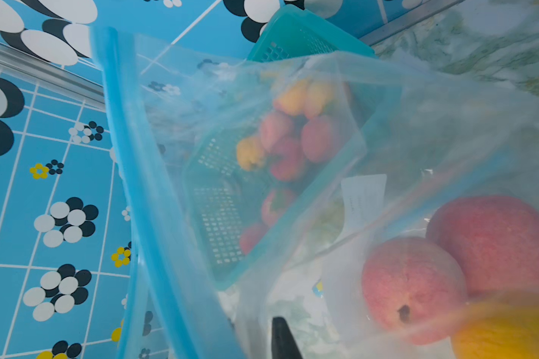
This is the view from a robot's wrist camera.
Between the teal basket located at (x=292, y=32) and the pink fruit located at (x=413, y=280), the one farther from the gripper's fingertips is the teal basket.
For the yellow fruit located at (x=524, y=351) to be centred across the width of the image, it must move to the left.
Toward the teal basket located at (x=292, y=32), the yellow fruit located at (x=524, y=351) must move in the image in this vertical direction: up.
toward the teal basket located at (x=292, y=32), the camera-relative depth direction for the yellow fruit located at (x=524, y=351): farther
